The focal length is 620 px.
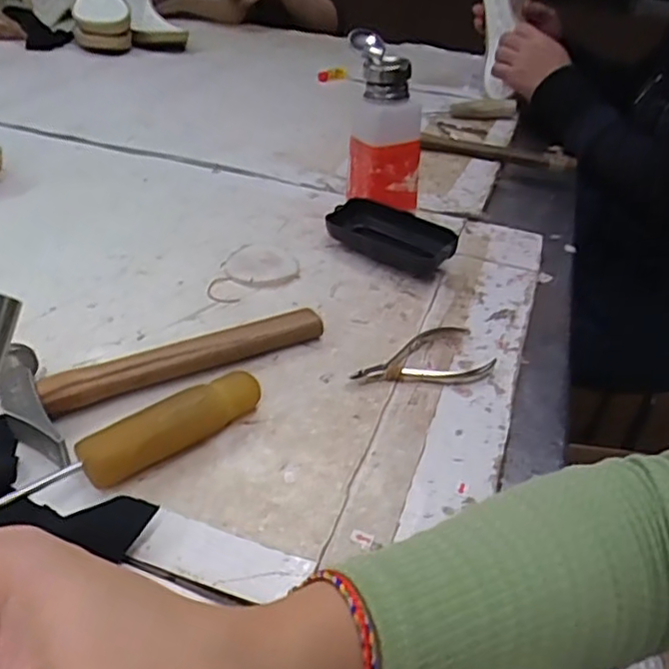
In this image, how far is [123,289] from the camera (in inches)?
18.43

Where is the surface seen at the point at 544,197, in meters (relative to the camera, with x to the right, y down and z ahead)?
(0.243, -0.159, 0.721)

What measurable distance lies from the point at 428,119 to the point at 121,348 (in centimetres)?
59.3

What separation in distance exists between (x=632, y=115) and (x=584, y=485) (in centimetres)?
76.0

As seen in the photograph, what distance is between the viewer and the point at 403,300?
1.584 ft

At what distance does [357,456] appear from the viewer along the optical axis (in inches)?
13.71

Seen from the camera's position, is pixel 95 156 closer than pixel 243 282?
No

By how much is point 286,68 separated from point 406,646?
1.06m

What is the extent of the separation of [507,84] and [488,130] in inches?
4.60

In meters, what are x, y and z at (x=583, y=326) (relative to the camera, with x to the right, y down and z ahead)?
(0.361, -0.012, 0.903)

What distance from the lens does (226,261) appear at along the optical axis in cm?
51.1

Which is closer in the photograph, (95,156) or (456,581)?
(456,581)

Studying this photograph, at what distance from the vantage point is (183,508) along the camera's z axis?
315mm

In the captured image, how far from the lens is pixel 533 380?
44.2 cm

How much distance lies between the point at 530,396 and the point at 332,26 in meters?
1.12

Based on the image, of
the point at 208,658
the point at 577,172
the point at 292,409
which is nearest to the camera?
the point at 208,658

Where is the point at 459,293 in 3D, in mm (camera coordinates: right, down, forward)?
(100, -33, 498)

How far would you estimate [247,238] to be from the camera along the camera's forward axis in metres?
0.54

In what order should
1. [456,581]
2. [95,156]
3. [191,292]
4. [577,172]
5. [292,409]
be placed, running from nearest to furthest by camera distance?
1. [456,581]
2. [292,409]
3. [191,292]
4. [95,156]
5. [577,172]

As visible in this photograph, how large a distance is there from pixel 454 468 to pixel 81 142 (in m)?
0.57

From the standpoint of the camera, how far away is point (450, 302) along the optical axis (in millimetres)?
486

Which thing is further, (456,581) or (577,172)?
(577,172)

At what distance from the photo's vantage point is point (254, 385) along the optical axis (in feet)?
1.21
